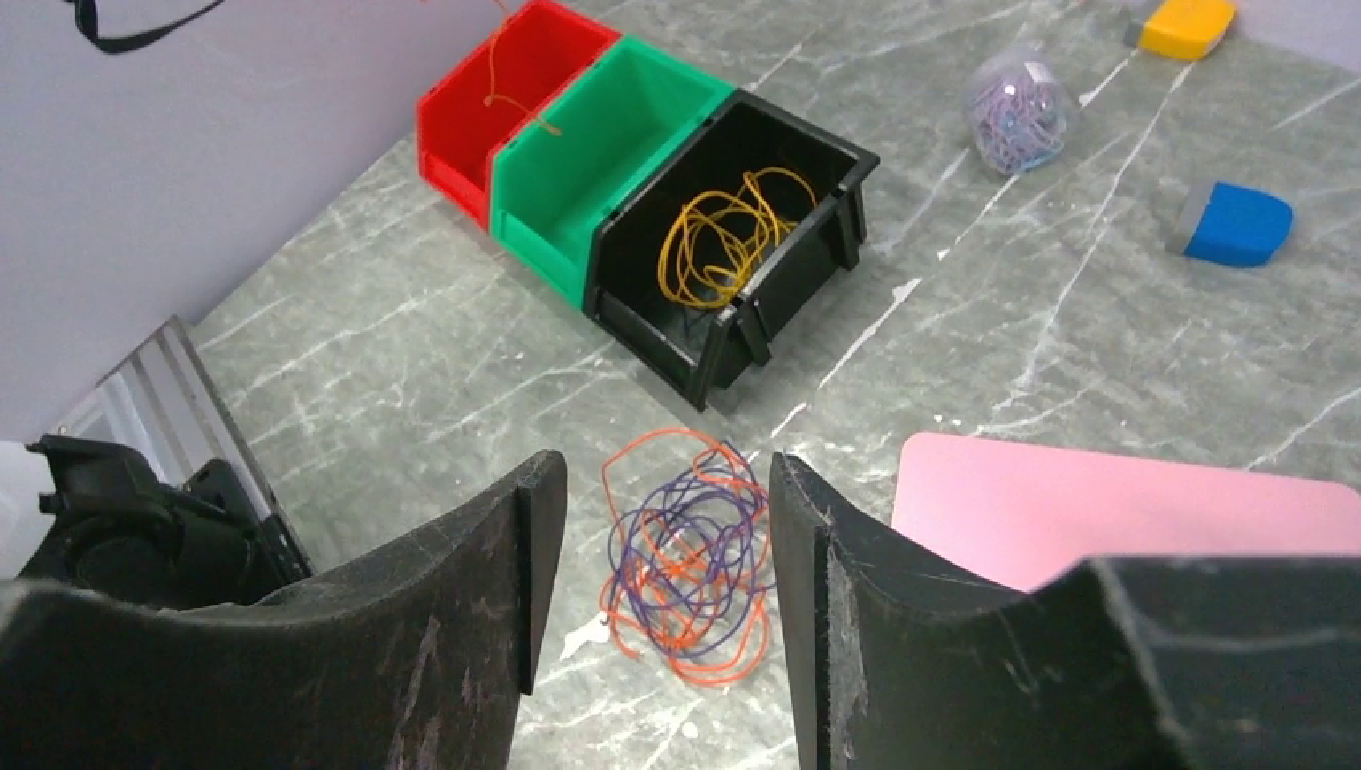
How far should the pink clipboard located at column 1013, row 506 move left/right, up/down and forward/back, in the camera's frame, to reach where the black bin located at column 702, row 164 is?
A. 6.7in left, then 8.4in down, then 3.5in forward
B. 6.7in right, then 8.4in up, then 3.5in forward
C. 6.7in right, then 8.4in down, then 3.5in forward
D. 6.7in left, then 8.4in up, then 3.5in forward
D
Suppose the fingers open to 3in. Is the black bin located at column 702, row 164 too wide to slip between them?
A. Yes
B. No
A
